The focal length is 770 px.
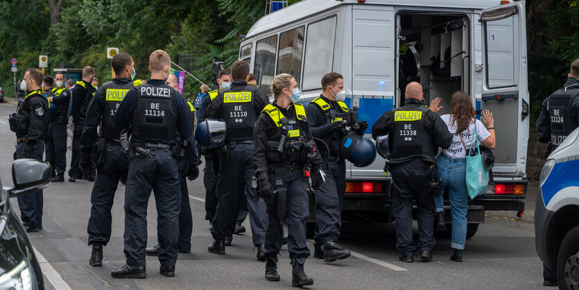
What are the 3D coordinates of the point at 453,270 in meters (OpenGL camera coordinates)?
(1.59, -1.22, -7.48)

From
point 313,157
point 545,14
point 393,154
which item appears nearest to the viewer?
point 313,157

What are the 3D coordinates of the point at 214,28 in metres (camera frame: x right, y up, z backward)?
(-2.56, 3.97, -26.45)

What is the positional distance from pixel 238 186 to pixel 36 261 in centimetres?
479

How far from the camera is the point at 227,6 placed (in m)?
20.0

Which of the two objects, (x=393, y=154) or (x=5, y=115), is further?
(x=5, y=115)

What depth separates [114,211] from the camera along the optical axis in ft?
36.1

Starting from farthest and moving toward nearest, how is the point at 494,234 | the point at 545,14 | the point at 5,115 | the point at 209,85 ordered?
1. the point at 5,115
2. the point at 209,85
3. the point at 545,14
4. the point at 494,234

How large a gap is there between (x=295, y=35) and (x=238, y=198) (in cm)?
275

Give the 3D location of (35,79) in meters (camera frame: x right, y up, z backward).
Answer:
(-3.17, 0.82, -9.65)

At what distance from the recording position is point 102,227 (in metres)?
7.25

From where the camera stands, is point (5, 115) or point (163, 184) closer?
point (163, 184)

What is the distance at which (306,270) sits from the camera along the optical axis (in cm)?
731

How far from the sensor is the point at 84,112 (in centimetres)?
1432

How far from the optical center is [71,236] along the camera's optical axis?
8.89 metres

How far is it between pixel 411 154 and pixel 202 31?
19941 mm

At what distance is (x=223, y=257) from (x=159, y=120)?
74.2 inches

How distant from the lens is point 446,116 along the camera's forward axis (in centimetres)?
820

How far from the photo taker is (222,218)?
7910mm

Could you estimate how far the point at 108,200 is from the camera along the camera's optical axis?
24.0ft

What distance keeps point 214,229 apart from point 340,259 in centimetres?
134

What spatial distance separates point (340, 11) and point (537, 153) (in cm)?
861
